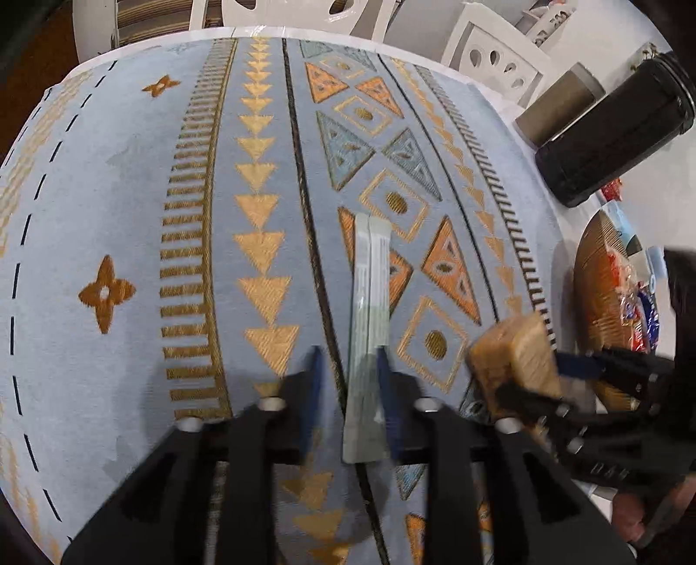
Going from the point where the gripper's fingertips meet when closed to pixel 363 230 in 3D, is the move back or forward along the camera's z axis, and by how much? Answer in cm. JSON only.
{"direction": "forward", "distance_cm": 3.4}

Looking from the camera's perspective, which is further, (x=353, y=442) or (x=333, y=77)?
(x=333, y=77)

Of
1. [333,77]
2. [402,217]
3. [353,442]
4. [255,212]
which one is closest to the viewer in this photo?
[353,442]

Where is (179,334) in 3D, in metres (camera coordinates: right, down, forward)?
(-0.083, 0.023, 0.113)

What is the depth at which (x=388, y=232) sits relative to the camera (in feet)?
0.558

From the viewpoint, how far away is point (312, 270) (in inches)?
5.74

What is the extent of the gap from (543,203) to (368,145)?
0.257 m

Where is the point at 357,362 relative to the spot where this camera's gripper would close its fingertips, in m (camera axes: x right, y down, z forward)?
(0.006, 0.005, 0.008)

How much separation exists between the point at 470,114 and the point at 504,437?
375mm

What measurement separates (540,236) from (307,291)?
267mm

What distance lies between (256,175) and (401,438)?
6.29 inches

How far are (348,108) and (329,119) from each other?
30mm

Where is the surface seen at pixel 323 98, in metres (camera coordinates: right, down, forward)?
(-0.021, -0.170, 0.196)

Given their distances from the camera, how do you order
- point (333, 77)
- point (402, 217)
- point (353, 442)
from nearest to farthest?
point (353, 442) → point (402, 217) → point (333, 77)

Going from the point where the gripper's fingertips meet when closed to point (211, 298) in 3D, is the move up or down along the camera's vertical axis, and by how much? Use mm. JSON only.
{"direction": "up", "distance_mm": 29}

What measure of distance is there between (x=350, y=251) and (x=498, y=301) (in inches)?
4.93

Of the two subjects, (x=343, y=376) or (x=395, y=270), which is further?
(x=395, y=270)

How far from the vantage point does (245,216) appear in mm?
142

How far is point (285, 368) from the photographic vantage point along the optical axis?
0.415 ft

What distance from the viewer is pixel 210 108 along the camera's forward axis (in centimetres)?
15.7

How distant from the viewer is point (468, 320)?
0.562 ft

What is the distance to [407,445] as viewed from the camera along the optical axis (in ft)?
0.215

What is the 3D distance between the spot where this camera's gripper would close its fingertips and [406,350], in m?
0.040

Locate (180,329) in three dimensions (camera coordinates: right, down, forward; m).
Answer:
(-0.083, 0.021, 0.114)

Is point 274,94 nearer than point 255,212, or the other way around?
point 255,212

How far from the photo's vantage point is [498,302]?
0.615 ft

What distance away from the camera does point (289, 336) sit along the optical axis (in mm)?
132
